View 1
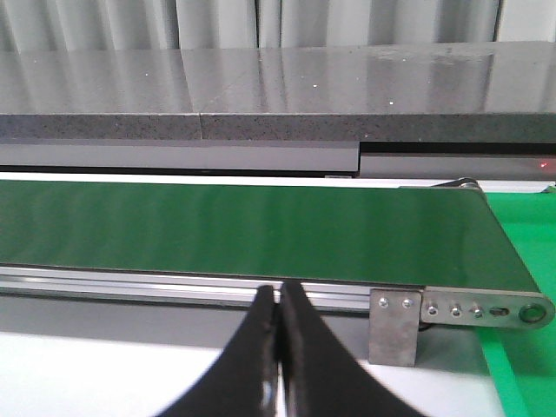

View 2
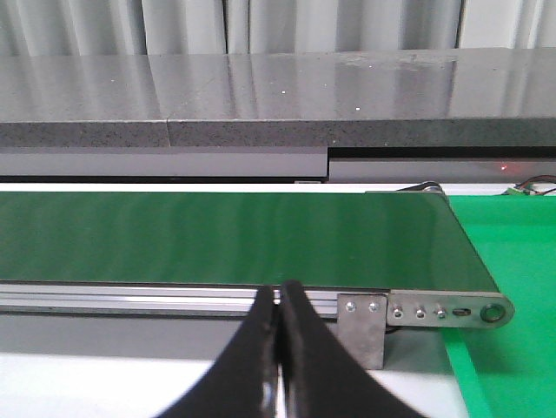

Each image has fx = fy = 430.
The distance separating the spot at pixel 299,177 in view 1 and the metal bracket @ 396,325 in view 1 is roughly 0.360 meters.
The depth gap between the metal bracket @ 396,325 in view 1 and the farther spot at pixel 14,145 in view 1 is 0.367 meters.
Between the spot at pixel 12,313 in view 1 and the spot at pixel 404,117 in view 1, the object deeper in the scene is the spot at pixel 404,117 in view 1.
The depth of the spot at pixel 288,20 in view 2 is 1.153 meters.
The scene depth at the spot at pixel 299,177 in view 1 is 0.636 meters.
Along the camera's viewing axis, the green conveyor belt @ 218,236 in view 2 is 0.362 meters out.
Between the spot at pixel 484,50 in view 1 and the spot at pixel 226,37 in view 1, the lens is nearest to the spot at pixel 484,50 in view 1.
